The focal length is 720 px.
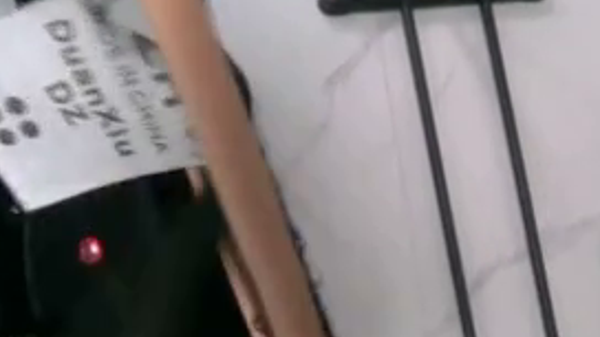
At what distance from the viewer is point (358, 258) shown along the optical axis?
3.669 feet

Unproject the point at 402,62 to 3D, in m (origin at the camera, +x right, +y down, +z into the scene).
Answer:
(0.173, -0.174, 1.186)

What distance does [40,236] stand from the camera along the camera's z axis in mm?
840

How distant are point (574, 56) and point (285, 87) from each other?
20.83 inches

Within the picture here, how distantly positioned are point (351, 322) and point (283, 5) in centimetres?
51.3

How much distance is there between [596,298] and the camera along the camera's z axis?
118.2 cm

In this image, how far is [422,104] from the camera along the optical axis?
3.853 feet

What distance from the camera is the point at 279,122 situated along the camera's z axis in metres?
1.129

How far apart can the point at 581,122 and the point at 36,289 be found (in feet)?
3.002

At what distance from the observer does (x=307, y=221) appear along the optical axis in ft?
3.648

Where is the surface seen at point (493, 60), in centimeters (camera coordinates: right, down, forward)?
(33.2, -18.4, 120.8)

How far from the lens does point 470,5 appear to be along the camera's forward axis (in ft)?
4.020

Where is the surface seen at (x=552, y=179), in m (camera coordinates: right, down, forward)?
(0.439, 0.019, 1.205)

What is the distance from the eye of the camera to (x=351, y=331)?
1.095 metres

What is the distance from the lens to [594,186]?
3.991ft

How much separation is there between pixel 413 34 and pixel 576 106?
1.072ft
